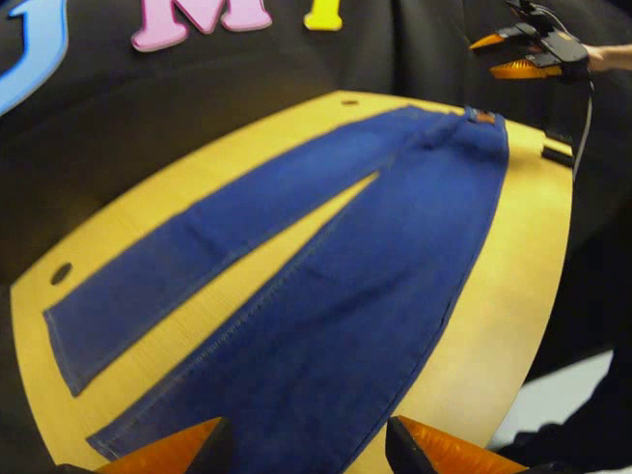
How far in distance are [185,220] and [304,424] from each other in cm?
39.5

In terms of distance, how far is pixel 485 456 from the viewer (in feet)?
0.236

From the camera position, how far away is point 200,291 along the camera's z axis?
13.54 inches

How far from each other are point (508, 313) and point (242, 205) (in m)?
0.409

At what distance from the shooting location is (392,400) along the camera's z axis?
0.214 m

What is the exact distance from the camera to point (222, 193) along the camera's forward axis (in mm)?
522

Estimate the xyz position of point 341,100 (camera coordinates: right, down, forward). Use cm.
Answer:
(8.2, -50.5, 91.3)

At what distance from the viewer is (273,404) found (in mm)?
221

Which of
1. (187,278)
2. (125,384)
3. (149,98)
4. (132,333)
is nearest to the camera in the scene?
(125,384)

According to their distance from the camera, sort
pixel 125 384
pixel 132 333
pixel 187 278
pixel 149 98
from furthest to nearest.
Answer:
pixel 149 98
pixel 187 278
pixel 132 333
pixel 125 384

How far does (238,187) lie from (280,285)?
0.269 m

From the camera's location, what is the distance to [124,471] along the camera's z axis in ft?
0.192

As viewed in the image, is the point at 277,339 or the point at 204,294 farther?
the point at 204,294

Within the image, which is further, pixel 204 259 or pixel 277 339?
pixel 204 259

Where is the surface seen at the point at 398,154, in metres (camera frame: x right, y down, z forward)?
(0.153, -0.178, 0.547)

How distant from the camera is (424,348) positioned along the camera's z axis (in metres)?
0.249

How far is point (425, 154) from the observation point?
537 millimetres

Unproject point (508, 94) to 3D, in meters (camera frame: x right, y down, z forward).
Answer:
(0.698, -0.637, 0.867)

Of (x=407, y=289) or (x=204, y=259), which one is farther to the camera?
(x=204, y=259)

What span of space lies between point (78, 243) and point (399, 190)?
61.1 cm

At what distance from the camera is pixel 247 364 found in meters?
0.258

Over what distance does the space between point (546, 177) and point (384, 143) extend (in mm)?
333

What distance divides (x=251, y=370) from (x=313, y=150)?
49.0 centimetres
